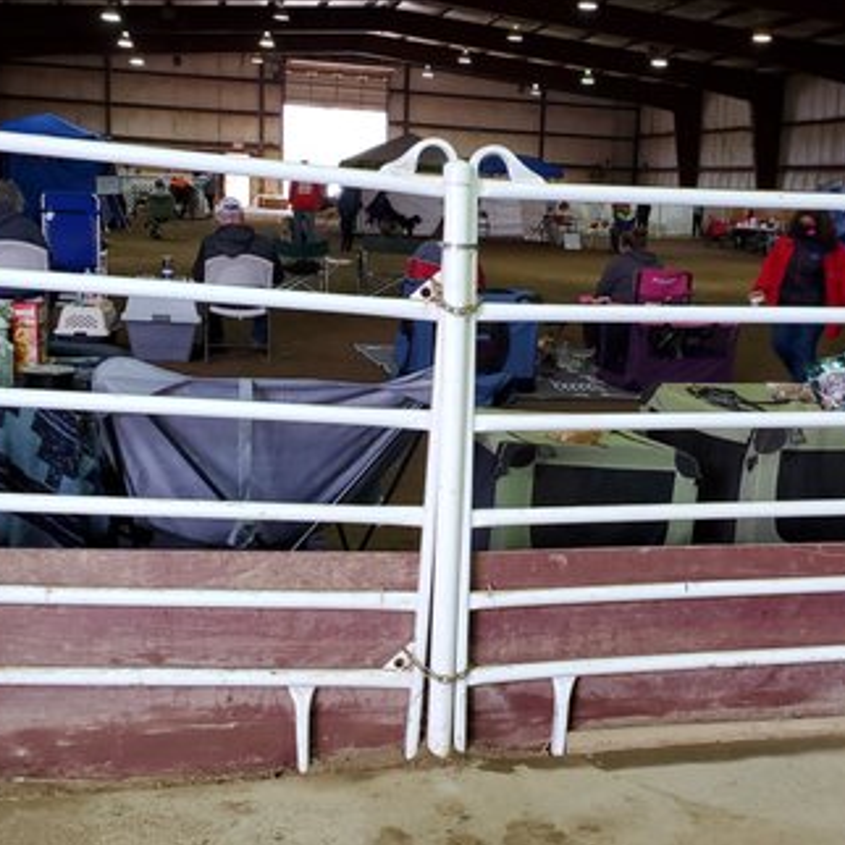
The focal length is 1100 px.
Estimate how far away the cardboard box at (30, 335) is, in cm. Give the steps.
Endpoints: (26, 299), (29, 370)
True span ≈ 22.1 cm
Apparent span = √((29 − 26)² + (370 − 299)²) = 71 px
Distance = focal length × true span ÷ apparent span = 1100 × 22.1 ÷ 71 = 342.4 cm
